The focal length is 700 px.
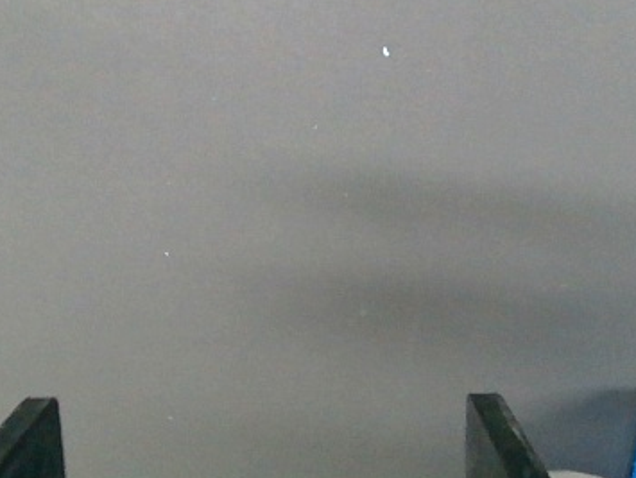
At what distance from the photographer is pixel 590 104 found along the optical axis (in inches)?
19.53

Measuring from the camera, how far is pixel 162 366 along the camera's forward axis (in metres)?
0.559

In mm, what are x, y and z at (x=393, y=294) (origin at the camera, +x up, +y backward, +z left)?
(-42, -542, -58)

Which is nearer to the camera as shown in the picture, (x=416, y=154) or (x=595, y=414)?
(x=416, y=154)

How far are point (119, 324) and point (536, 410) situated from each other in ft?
1.115

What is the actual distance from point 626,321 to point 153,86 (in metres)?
0.403

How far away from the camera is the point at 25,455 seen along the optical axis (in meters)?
0.136

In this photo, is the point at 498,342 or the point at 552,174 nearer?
the point at 552,174

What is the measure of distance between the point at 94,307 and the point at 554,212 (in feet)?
1.179

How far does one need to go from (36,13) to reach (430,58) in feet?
0.923

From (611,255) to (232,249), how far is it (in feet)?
0.948

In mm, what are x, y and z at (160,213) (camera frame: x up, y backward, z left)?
(20, -521, 119)

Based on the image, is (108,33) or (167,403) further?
(167,403)

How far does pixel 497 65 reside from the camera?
0.487 metres

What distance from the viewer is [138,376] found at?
1.844 ft

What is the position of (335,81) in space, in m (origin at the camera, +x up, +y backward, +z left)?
(0.113, -0.491, -0.013)

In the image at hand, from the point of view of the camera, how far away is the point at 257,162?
0.510 metres

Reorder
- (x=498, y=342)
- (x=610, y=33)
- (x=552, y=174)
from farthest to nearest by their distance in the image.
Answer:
(x=498, y=342), (x=552, y=174), (x=610, y=33)

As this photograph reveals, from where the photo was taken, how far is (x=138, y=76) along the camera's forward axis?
491 mm

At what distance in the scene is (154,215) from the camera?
52.2 cm

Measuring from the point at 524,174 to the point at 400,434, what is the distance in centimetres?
23.2

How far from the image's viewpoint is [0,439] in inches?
5.25

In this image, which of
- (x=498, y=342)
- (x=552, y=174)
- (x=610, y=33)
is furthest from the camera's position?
(x=498, y=342)
